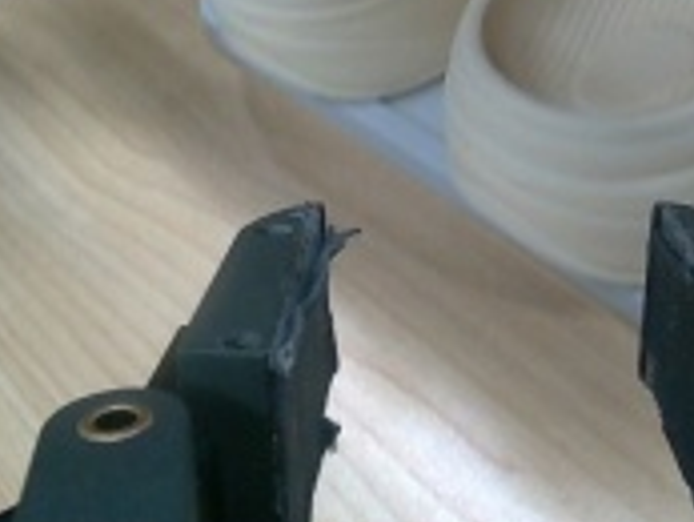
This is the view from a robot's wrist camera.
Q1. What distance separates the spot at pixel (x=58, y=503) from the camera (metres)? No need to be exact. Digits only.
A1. 0.06

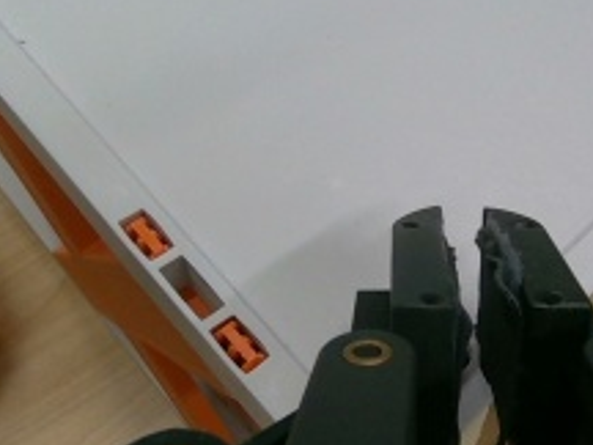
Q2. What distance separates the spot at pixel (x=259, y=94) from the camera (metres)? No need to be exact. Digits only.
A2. 0.12

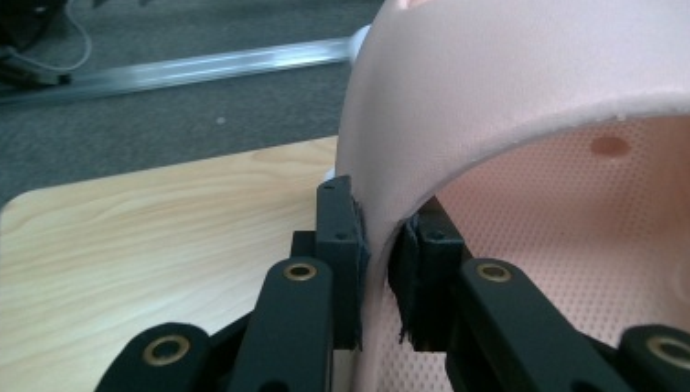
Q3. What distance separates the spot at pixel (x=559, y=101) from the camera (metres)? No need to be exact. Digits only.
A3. 0.07

